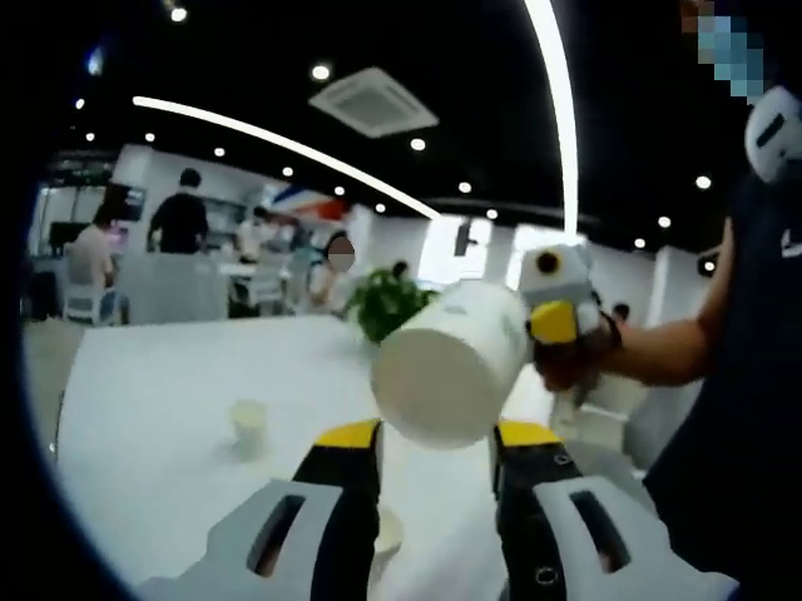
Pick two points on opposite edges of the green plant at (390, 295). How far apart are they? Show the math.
True size ≈ 22.8 cm
Opposite edges: (358, 321), (409, 280)
Apparent size = √((409 − 358)² + (321 − 280)²) = 65 px
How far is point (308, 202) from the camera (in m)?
5.233
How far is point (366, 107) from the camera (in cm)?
192.3
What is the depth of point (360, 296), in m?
0.882
